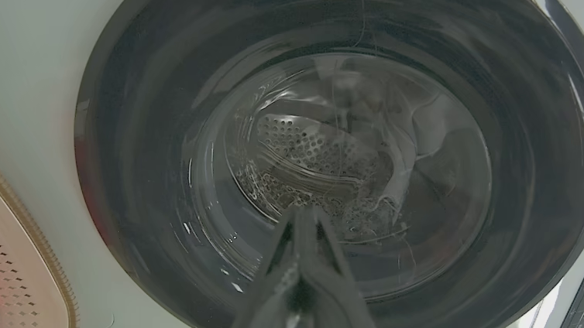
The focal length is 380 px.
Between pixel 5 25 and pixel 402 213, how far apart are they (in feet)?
1.380

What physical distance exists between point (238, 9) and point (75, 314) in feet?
1.311

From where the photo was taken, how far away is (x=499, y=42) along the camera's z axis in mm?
276

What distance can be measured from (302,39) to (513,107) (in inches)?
6.89

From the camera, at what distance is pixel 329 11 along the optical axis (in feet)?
0.958

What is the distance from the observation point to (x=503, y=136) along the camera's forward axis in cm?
31.2

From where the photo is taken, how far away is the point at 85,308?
0.500m

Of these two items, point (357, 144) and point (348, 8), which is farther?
point (357, 144)

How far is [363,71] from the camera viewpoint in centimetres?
33.0

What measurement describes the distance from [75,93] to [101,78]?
5.1cm

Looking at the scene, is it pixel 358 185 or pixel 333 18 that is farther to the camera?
pixel 358 185

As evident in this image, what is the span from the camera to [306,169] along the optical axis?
419mm

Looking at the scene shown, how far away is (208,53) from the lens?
0.318m

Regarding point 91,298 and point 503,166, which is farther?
point 91,298

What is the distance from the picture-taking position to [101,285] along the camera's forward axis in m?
0.470

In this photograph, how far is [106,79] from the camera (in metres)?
0.320

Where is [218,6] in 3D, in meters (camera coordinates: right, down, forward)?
(-0.055, -0.118, 0.296)

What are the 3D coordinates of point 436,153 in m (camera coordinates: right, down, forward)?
(0.138, -0.010, 0.356)

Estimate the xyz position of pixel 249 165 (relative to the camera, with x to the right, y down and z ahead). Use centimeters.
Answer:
(-4.5, 0.3, 41.6)

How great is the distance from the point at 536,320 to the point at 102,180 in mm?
556

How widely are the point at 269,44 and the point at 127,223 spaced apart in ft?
0.737
